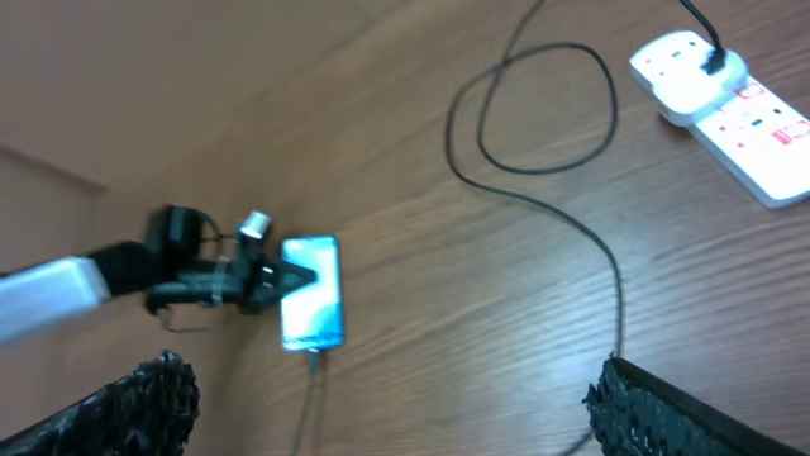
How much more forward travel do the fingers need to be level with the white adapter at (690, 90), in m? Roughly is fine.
0.32 metres.
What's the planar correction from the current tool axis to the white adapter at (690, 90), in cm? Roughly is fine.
27 centimetres to the right; 3 centimetres up.
